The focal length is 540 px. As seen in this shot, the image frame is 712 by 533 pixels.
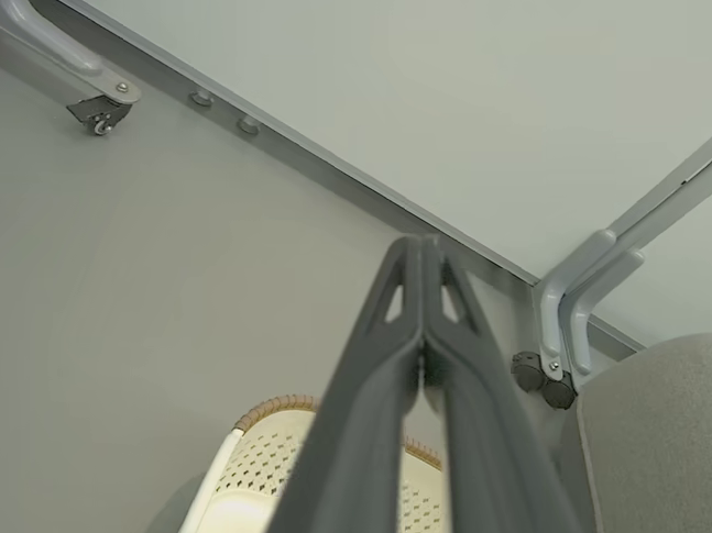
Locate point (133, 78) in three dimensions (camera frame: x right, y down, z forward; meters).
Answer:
(-0.374, -0.318, 0.928)

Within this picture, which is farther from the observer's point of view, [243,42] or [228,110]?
[228,110]

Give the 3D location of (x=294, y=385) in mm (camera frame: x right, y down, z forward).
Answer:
(-78, 154, 699)

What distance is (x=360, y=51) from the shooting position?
0.813 m

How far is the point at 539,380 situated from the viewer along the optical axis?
90.1 centimetres

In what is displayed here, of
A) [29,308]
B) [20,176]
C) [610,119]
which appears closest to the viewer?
[29,308]

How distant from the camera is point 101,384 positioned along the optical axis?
1.912 ft

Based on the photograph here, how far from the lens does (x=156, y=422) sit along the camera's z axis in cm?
58.5

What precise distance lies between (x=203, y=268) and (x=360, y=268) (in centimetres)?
27.3

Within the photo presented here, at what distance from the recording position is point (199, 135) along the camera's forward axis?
0.923m

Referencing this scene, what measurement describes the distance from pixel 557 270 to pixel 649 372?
338 mm

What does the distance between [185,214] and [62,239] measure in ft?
0.555

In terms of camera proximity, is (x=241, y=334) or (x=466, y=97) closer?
(x=241, y=334)

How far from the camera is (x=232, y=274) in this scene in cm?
76.7

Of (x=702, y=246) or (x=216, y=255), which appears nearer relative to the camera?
(x=216, y=255)

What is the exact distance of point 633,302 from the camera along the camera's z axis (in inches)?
39.71

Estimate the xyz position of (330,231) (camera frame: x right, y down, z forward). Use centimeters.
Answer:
(-4.2, -6.1, 93.9)

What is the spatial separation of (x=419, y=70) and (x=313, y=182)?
29.6 centimetres

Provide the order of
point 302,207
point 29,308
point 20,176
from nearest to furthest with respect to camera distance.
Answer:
1. point 29,308
2. point 20,176
3. point 302,207

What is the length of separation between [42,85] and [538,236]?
0.830m

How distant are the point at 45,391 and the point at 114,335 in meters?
0.094

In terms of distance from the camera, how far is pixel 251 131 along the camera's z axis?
994mm

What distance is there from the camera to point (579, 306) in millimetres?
999
